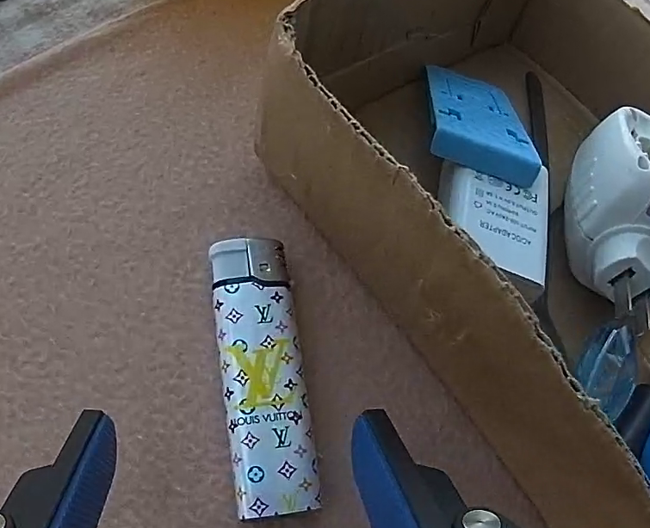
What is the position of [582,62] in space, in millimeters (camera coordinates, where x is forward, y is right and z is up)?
(219, 126, 95)

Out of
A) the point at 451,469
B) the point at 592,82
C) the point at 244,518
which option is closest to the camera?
the point at 244,518

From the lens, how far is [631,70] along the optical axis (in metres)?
0.201

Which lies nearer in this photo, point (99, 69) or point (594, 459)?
point (594, 459)

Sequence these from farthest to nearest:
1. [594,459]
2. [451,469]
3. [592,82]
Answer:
[592,82]
[451,469]
[594,459]

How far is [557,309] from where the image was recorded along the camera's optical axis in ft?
0.576

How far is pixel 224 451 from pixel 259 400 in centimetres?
1.8

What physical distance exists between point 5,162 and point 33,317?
0.064 meters

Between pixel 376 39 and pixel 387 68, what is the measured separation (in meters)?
0.019

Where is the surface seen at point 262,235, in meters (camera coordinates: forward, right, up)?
(0.170, -0.020, 0.009)

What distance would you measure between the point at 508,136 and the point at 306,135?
72mm

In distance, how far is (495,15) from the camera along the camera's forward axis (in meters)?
0.214

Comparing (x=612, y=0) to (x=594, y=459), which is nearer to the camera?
(x=594, y=459)

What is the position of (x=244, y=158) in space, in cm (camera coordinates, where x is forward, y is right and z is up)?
(18.3, -2.8, 3.7)

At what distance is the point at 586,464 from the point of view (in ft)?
0.346

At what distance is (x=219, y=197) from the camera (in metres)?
0.174

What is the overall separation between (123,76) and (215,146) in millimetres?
53

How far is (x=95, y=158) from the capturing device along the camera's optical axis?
0.561ft

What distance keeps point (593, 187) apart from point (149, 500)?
0.167 meters

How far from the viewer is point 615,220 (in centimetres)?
15.3

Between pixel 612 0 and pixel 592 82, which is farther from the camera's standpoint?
pixel 592 82

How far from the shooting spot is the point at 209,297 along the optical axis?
157 mm

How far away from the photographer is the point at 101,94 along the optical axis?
7.28 inches
